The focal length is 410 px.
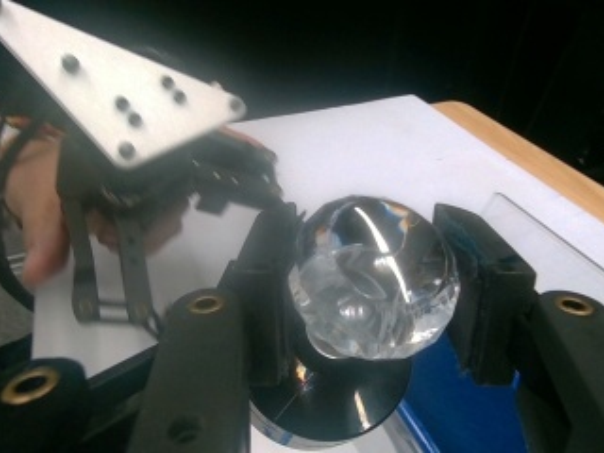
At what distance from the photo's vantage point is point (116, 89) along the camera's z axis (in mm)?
159

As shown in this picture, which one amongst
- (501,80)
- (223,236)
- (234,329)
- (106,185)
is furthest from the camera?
(501,80)

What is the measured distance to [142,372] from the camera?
0.069 m

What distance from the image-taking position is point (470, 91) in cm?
145.0

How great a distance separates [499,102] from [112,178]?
4.921ft

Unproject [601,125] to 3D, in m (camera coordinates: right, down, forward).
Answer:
(1.175, -0.397, 1.519)

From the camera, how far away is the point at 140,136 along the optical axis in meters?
0.159

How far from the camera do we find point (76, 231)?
0.642 feet

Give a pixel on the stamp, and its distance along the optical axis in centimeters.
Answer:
(370, 278), 7.6 centimeters

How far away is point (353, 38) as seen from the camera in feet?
4.267

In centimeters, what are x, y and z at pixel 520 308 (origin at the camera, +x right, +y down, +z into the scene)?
(4.1, 1.5, 7.3)

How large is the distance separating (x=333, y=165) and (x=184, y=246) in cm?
18.9

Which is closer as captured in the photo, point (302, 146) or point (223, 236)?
point (223, 236)

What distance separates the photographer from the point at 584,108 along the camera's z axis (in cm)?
130.7

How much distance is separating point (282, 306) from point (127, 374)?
1.08 inches

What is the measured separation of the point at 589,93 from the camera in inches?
49.98

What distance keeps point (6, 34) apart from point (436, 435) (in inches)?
10.35

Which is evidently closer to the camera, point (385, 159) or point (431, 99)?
point (385, 159)
